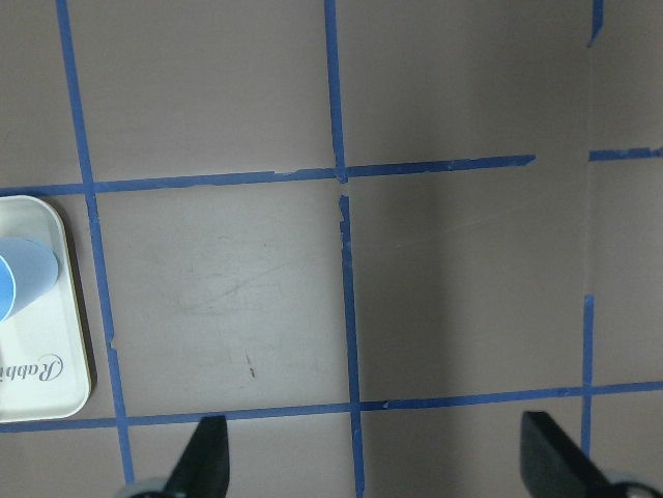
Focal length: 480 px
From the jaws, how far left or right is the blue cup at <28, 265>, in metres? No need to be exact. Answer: It comes to 0.28 metres left.
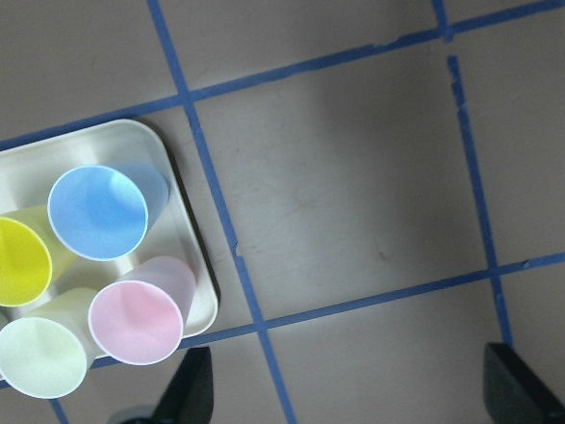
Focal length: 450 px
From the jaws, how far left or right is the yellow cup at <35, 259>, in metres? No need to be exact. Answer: It comes to 0.24 metres left.
